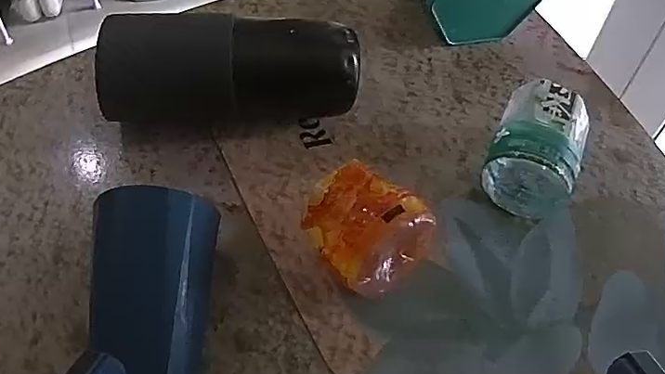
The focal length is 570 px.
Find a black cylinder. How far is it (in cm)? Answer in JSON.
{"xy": [208, 69], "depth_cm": 34.9}
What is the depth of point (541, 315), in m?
0.354
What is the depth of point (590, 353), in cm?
34.3
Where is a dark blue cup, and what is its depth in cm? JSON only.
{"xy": [151, 236], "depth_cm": 28.0}
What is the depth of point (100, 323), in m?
0.262
